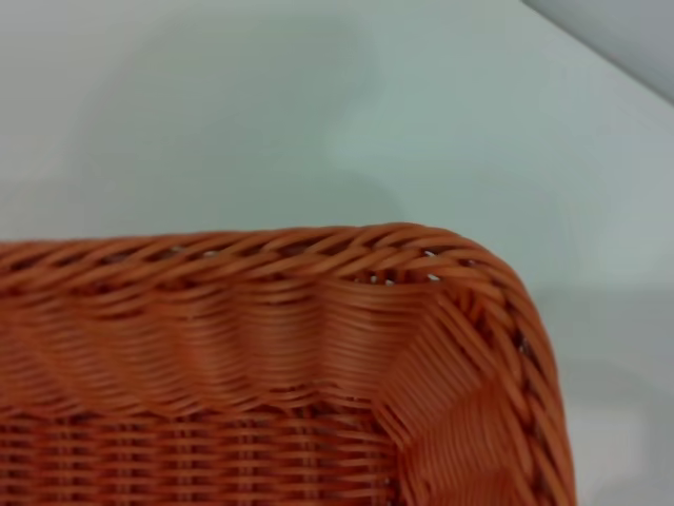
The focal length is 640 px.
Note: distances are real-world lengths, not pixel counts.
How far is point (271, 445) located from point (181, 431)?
1.39 inches

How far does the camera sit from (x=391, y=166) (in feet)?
0.954

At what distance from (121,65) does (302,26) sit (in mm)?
86

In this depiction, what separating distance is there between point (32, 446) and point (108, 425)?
1.13 inches

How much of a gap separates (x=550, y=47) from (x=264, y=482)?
0.240 m

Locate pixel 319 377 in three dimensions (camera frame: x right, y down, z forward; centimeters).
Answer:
(-0.9, 4.7, 24.3)

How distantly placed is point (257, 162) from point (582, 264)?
15.4 cm

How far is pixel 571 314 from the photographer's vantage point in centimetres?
28.6

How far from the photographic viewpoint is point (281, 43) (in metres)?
0.304

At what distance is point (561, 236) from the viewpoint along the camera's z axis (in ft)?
0.959

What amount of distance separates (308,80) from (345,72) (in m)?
0.019

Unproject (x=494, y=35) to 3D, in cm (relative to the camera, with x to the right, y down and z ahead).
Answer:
(7.4, -10.8, 31.5)

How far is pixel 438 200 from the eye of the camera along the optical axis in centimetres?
28.8

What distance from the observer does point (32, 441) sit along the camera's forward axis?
0.245m

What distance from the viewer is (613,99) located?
0.311 metres

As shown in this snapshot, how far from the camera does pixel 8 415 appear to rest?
246 mm

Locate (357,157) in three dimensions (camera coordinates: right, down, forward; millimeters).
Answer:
(6, -44, 290)

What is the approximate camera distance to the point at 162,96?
29.0 centimetres
